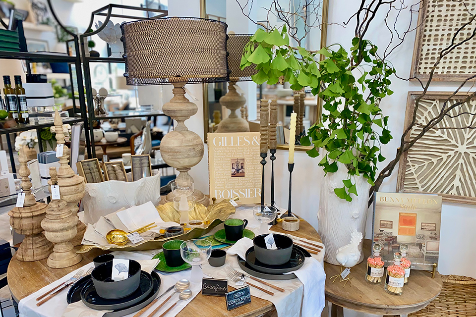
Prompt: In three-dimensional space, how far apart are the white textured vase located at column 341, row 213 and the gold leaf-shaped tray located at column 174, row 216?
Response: The gold leaf-shaped tray located at column 174, row 216 lies at a distance from the white textured vase located at column 341, row 213 of about 0.67 metres.

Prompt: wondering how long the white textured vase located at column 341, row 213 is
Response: The estimated length of the white textured vase located at column 341, row 213 is 0.37 metres.

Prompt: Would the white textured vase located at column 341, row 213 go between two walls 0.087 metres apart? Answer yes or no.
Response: no

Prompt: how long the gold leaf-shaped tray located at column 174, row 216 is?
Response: Tip to tip, the gold leaf-shaped tray located at column 174, row 216 measures about 0.66 metres.

